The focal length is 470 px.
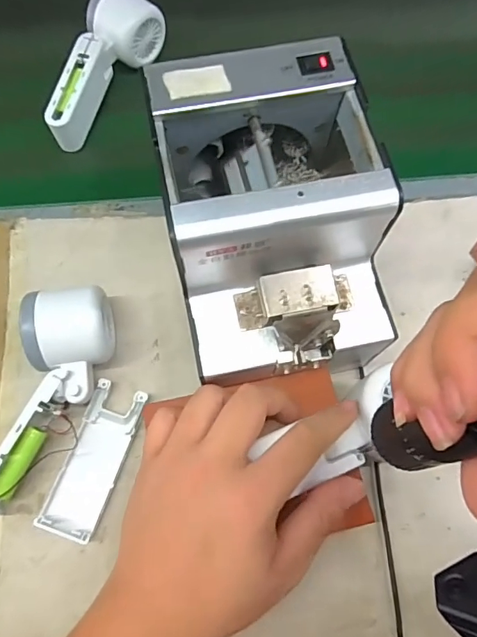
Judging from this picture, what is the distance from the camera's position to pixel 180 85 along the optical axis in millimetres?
273

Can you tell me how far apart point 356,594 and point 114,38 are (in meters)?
0.510

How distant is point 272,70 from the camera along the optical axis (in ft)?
0.917

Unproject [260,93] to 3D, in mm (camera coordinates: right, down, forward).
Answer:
(13, -132, 278)

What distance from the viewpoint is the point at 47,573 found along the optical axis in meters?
0.313

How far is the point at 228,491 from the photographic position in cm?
24.1

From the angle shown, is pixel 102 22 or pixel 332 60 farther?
pixel 102 22

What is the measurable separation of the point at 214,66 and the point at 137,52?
9.41 inches

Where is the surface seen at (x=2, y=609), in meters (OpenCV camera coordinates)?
(-0.152, 0.187, 0.307)

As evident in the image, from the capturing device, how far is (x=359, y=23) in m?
0.751

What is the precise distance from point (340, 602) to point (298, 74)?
1.077ft

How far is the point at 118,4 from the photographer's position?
18.01 inches

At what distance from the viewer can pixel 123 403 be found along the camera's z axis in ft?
1.152

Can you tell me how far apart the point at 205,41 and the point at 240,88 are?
655mm

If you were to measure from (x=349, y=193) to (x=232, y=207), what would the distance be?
64 millimetres

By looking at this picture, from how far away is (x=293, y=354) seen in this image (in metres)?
0.294

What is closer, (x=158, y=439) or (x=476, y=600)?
(x=476, y=600)

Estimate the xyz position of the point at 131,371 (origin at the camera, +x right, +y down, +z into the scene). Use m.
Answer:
(-0.082, 0.041, 0.364)

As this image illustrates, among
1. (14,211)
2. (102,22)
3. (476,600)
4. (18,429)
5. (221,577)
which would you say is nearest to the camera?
(476,600)

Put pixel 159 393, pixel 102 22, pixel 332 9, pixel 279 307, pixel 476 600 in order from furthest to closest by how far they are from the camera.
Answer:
pixel 332 9 → pixel 102 22 → pixel 159 393 → pixel 279 307 → pixel 476 600

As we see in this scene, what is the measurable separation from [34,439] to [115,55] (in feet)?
1.222

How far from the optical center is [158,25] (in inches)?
18.59

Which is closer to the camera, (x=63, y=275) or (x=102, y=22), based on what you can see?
(x=63, y=275)
